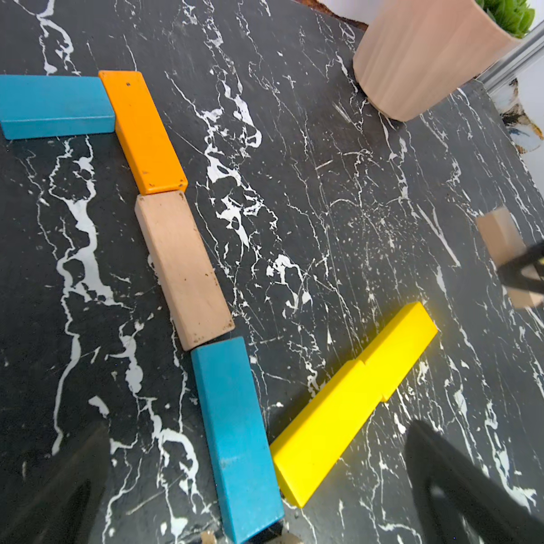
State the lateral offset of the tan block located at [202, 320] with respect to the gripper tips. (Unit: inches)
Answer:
It comes to 1.3in left.
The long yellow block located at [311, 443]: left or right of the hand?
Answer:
Easy: right.
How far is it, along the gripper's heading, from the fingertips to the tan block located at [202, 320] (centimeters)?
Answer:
8.0cm or so.
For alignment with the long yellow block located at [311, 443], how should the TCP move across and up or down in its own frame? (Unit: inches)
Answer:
To line the gripper up with the long yellow block located at [311, 443] in its own frame, it should move 1.2in right and 3.1in down.
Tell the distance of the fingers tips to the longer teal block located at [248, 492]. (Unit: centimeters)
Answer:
The longer teal block located at [248, 492] is 8.3cm away.
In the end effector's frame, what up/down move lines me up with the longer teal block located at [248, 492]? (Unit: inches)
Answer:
The gripper's vertical error to the longer teal block located at [248, 492], expressed in its own frame, is 3.1in down.
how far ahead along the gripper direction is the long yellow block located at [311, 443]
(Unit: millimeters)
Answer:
52mm or so.
